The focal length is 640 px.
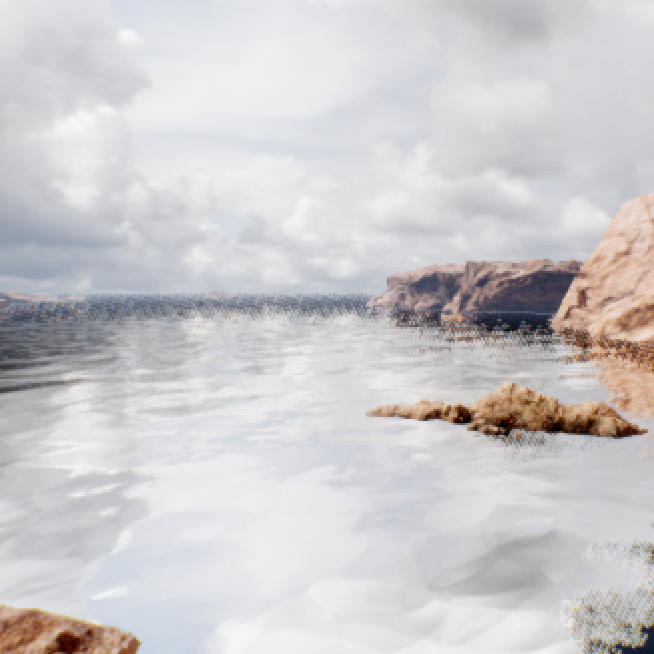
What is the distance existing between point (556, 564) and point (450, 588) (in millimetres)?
3912

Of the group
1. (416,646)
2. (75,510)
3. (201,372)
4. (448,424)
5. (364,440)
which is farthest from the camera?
(201,372)

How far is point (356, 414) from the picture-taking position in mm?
44730

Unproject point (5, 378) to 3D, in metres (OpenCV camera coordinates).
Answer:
(-29.50, 4.49, 65.71)

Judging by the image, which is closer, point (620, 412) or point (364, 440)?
point (364, 440)

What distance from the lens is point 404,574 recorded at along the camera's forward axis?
20364 mm

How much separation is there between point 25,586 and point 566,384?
4508cm

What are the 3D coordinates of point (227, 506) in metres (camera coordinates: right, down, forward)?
(-3.75, 7.17, 27.43)

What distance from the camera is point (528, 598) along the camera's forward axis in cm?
1844

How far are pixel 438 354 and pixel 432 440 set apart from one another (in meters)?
43.2

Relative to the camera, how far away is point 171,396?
2114 inches

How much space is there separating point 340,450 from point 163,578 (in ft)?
50.1

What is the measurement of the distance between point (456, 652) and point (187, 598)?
8001 mm

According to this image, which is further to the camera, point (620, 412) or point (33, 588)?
point (620, 412)

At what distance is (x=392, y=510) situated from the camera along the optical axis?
26062mm

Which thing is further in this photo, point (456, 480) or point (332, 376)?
point (332, 376)

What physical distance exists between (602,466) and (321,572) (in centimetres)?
1684

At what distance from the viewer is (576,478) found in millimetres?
28922

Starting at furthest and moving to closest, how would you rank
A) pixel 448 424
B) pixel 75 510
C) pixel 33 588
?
pixel 448 424 → pixel 75 510 → pixel 33 588

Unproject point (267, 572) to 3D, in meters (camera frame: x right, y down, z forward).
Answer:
(-1.64, 7.61, 21.15)

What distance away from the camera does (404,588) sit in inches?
766

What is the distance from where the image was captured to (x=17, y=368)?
7270 centimetres

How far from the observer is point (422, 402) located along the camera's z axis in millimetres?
44437
